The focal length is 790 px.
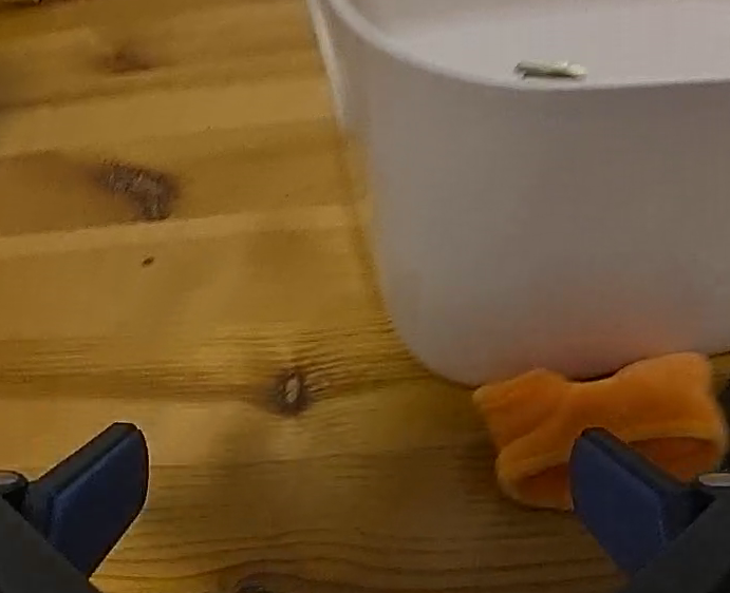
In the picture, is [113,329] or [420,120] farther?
[113,329]

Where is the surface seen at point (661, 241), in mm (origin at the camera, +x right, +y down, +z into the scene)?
(65, -12, 163)

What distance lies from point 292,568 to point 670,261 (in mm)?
122

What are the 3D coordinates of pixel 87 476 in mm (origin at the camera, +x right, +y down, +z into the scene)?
(-44, 29, 117)

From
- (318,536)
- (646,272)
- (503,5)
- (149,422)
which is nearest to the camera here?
(646,272)

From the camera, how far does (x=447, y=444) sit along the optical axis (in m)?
0.219

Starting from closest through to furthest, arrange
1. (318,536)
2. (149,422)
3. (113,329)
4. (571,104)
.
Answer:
(571,104) < (318,536) < (149,422) < (113,329)

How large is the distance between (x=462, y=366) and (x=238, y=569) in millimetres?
81

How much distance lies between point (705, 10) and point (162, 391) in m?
0.298

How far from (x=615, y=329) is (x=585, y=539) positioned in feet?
0.187

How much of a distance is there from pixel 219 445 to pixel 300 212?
0.307 feet

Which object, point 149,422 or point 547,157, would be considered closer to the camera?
point 547,157

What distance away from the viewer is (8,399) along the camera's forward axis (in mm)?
234

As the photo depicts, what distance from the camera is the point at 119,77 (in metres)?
0.338

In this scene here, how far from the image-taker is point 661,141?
0.136 meters

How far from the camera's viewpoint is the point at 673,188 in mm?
148

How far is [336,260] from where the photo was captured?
10.36 inches

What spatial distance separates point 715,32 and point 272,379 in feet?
0.851

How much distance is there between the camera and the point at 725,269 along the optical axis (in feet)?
0.578

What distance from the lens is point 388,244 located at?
0.620 ft

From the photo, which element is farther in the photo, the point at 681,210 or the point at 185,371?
the point at 185,371

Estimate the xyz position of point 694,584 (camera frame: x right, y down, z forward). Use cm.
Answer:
(3.5, 3.1, 7.5)

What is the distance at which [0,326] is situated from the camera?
25.3 cm
